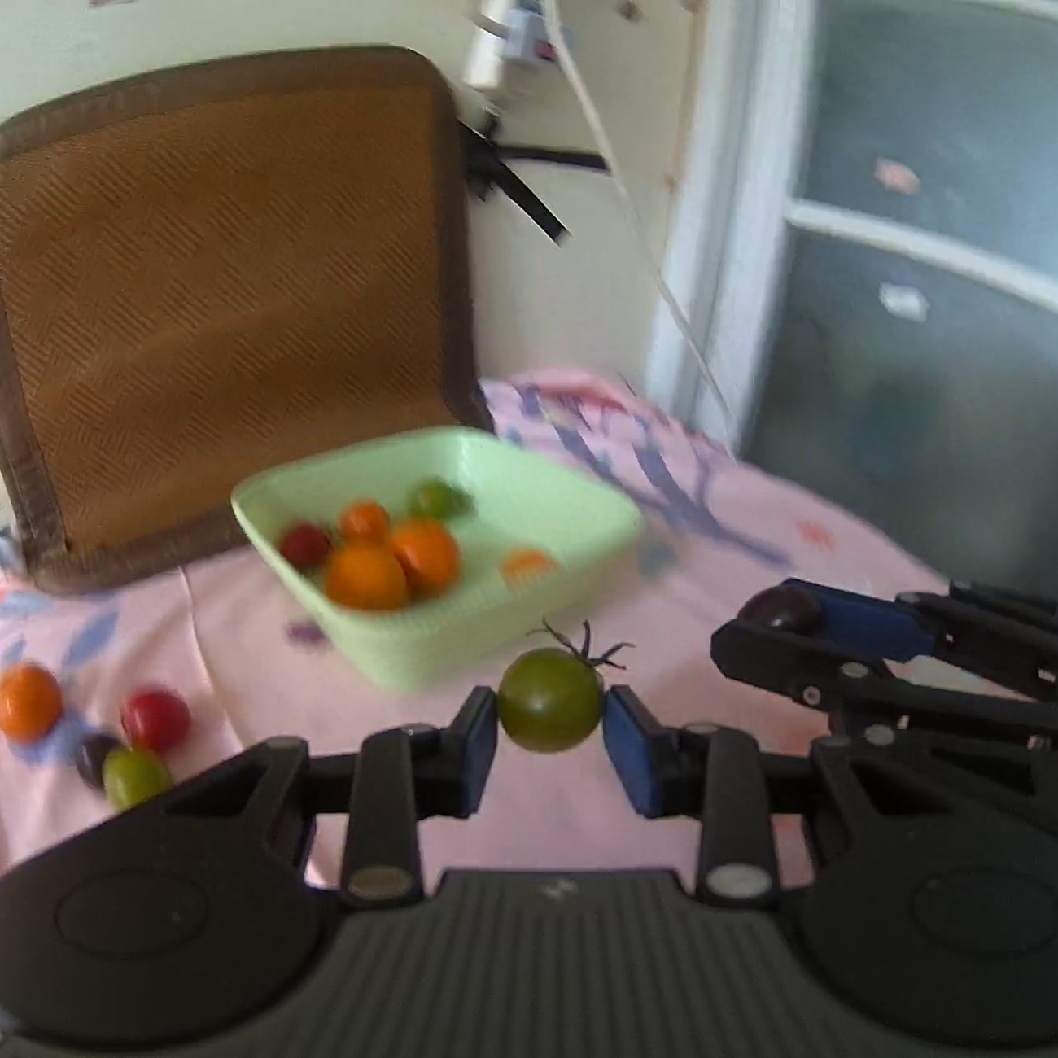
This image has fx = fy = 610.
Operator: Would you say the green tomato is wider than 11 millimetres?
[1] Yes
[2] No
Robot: [1] Yes
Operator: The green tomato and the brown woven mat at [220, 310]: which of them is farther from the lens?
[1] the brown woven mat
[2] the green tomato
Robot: [1] the brown woven mat
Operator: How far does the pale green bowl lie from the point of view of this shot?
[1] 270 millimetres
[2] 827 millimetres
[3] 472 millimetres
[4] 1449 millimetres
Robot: [1] 270 millimetres
